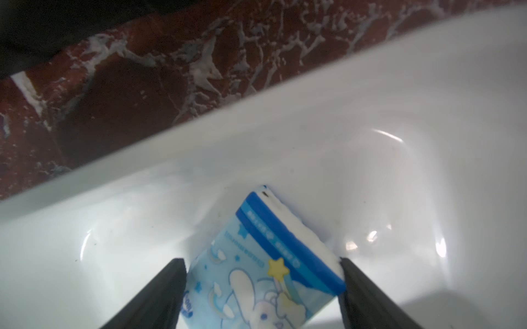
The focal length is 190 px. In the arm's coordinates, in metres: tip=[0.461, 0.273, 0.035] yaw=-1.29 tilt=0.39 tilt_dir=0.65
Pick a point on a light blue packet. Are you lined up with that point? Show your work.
Light blue packet: pixel (256, 270)
Going straight down, the gripper lands at: (260, 267)
Gap right in the image ≈ 0.000 m
Gap up in the image ≈ 0.007 m
Image right, in the arm's axes = (cos(yaw), sin(yaw)) = (cos(-1.29), sin(-1.29)) = (0.277, -0.961)
Image up, in the arm's axes = (-sin(yaw), cos(yaw)) = (0.961, 0.277)
Move = gap right × image right + gap up × image up = 0.000 × (0.277, -0.961) + 0.007 × (0.961, 0.277) = (0.007, 0.002) m
Goal = tip + move = (0.461, 0.273) + (0.007, 0.002) = (0.468, 0.275) m
Distance to move = √(0.007² + 0.002²) = 0.007 m
Lined up (within 0.02 m)? 0.007 < 0.02, so yes
